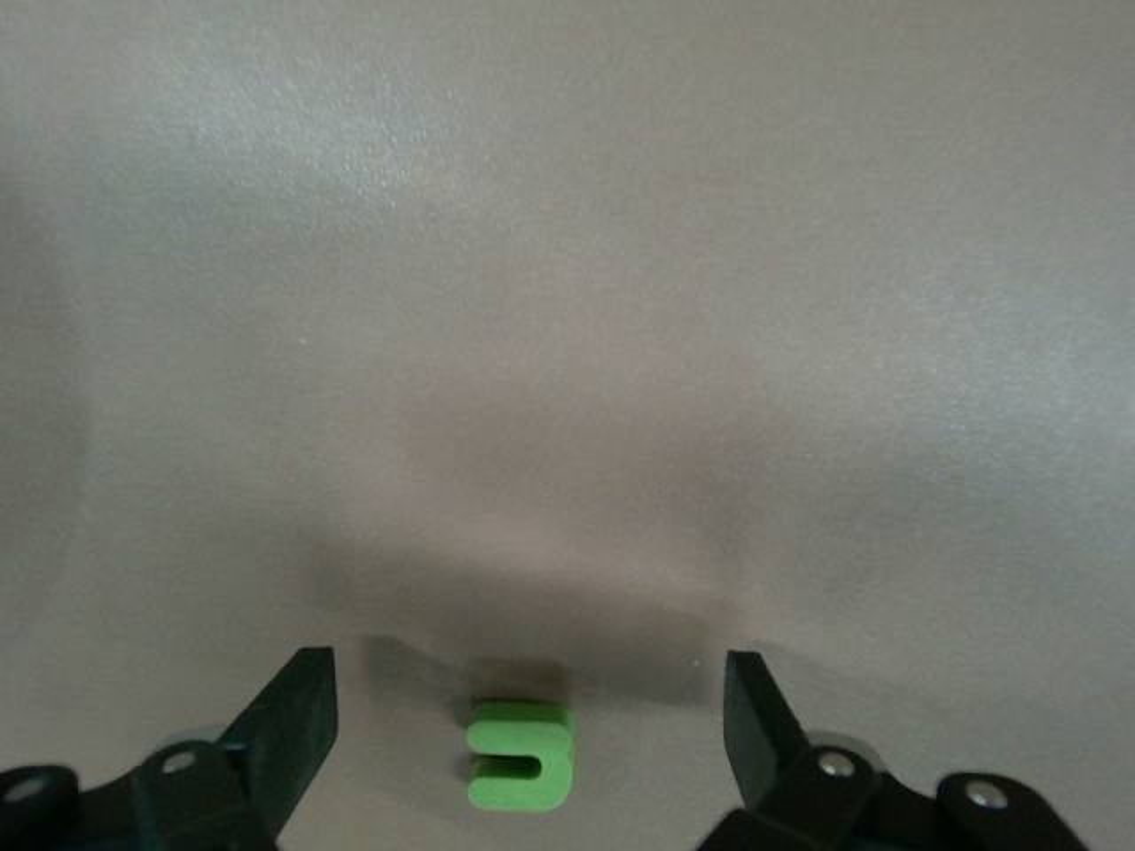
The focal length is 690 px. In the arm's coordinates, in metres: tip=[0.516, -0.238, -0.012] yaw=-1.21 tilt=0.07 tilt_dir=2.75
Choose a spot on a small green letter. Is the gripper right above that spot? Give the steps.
Small green letter: pixel (522, 740)
Where the gripper would land: (529, 692)
Offset right in the picture ≈ -0.001 m
Offset up in the picture ≈ -0.005 m
Picture right, in the arm's axes = (cos(yaw), sin(yaw)) = (cos(-1.21), sin(-1.21)) = (0.353, -0.936)
Picture up, in the arm's axes = (-sin(yaw), cos(yaw)) = (0.936, 0.353)
Move = offset right · picture right + offset up · picture up = -0.001 · (0.353, -0.936) + (-0.005) · (0.936, 0.353) = (-0.005, -0.001) m
Goal = tip + move = (0.516, -0.238) + (-0.005, -0.001) = (0.511, -0.239) m
Distance to move = √((-0.005)² + (-0.001)²) = 0.005 m
Lined up (within 0.02 m)? 0.005 < 0.02, so yes
